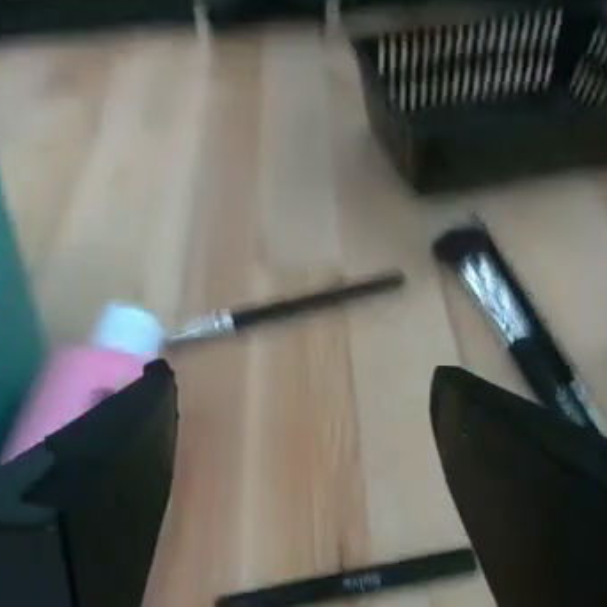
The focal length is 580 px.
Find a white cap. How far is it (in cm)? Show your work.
Position in the image: (128, 331)
Opposite edges: (99, 322), (164, 339)
Size in pixels = sqrt((164 - 99)^2 + (339 - 322)^2) = 67 px
Real size: about 2.6 cm
Depth = focal length * real size / size in pixels = 580 * 2.6 / 67 = 22.5 cm
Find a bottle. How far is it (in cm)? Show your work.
Position in the image: (93, 370)
Opposite edges: (0, 456), (151, 314)
Size in pixels = sqrt((151 - 0)^2 + (456 - 314)^2) = 207 px
Real size: about 7.4 cm
Depth = focal length * real size / size in pixels = 580 * 7.4 / 207 = 20.7 cm
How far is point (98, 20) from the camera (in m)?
0.500
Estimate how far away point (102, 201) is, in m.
0.336
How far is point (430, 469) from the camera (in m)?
0.208
